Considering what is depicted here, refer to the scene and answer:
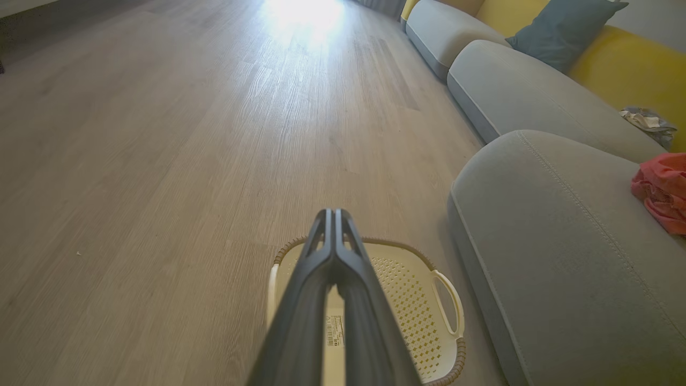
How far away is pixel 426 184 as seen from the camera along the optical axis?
922 mm

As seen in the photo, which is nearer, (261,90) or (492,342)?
(492,342)

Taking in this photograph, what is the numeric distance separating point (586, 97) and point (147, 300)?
156.4 cm

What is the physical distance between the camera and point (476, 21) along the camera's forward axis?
1.840 metres

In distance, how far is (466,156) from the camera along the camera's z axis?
1.149m

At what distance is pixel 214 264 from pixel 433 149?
92.8 centimetres

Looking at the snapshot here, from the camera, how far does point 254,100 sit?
3.221 feet

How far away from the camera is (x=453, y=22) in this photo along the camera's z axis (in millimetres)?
1677

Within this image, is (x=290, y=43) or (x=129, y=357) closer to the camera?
(x=129, y=357)

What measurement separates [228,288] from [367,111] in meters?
0.923

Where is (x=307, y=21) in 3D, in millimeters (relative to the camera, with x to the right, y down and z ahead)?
(-242, -1206, 1896)

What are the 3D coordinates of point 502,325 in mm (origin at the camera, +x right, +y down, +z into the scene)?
(310, 265, 490)

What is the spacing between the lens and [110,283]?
453 millimetres

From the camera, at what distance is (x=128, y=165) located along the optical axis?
63.8 centimetres

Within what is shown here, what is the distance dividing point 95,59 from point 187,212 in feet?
2.610

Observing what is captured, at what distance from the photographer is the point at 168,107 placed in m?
0.825

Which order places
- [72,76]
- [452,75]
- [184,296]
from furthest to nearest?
1. [452,75]
2. [72,76]
3. [184,296]
